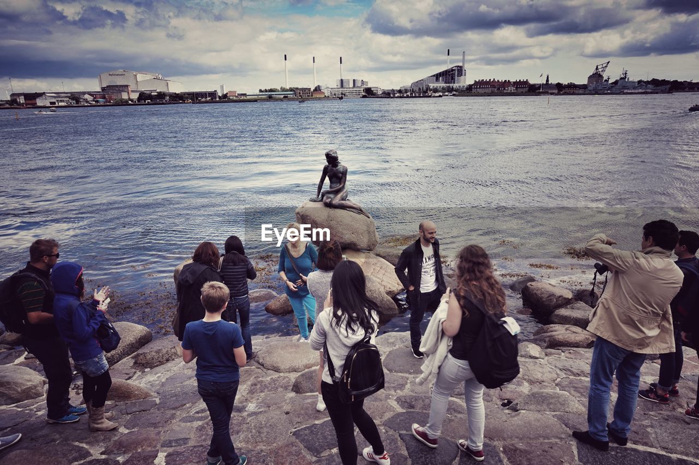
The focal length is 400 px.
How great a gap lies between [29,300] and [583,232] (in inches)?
778

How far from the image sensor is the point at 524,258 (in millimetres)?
15188

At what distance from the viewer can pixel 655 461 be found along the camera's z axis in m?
4.06

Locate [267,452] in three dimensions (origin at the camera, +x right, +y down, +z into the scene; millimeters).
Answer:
(-915, 2454, 4496)

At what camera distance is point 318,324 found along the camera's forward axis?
12.0ft

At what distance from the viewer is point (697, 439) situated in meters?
4.38

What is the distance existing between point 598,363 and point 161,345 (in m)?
7.80

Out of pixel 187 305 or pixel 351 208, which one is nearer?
pixel 187 305

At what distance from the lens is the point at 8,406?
584 centimetres

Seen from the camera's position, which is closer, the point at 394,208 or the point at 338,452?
the point at 338,452

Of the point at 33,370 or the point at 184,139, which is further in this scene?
the point at 184,139

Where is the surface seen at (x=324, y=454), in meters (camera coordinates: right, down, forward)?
(-0.27, 2.43, 4.43)

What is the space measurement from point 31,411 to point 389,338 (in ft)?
18.6

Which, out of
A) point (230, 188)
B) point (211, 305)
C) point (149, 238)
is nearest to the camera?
point (211, 305)

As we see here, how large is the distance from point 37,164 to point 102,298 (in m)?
48.9

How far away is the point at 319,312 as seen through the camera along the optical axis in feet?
17.3

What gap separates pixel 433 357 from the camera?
13.1ft

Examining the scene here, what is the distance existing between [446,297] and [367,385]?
1.10 meters

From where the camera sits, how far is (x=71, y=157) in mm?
47719

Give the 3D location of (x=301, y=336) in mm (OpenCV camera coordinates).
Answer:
(-936, 2037, 7906)

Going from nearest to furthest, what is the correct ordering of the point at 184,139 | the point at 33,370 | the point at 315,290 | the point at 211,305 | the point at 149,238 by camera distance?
1. the point at 211,305
2. the point at 315,290
3. the point at 33,370
4. the point at 149,238
5. the point at 184,139

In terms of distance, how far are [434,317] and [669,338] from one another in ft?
8.02

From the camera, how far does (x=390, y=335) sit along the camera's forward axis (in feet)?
26.7
